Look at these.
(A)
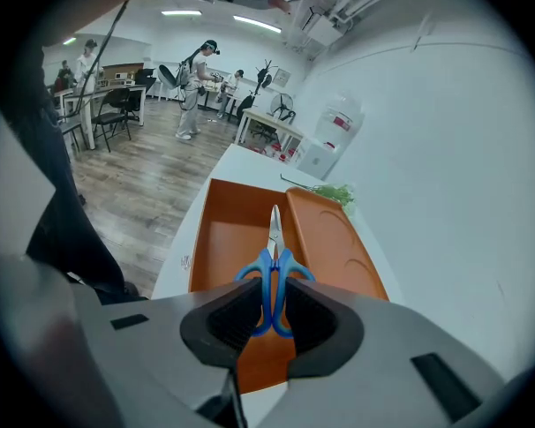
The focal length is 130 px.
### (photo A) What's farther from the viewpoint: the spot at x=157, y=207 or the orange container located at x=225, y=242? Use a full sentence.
Comparing how far the spot at x=157, y=207 and the orange container located at x=225, y=242 are from the camera, the farther is the spot at x=157, y=207.

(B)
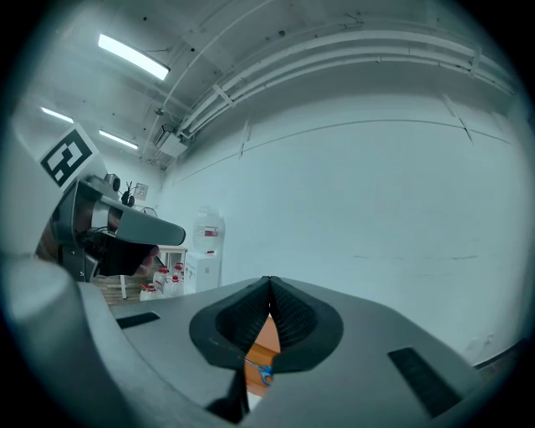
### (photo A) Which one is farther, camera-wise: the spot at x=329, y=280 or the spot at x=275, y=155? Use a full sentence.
Of the two, the spot at x=329, y=280 and the spot at x=275, y=155, the farther is the spot at x=275, y=155.

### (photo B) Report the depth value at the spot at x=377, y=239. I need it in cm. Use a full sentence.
From where the picture was taken, the spot at x=377, y=239 is about 65.1 centimetres away.

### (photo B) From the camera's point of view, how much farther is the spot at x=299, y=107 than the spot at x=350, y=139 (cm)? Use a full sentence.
With the spot at x=350, y=139 set to zero depth, the spot at x=299, y=107 sits at 34.5 centimetres.

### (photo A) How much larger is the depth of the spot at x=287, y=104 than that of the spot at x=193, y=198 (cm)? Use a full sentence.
Along the optical axis, the spot at x=287, y=104 lies beyond the spot at x=193, y=198 by 187.9 centimetres.

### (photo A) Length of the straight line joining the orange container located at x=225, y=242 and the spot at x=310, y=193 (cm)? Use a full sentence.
The estimated distance from the spot at x=310, y=193 to the orange container located at x=225, y=242 is 17.7 centimetres.

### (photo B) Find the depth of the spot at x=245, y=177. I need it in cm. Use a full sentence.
The depth of the spot at x=245, y=177 is 135.8 centimetres.

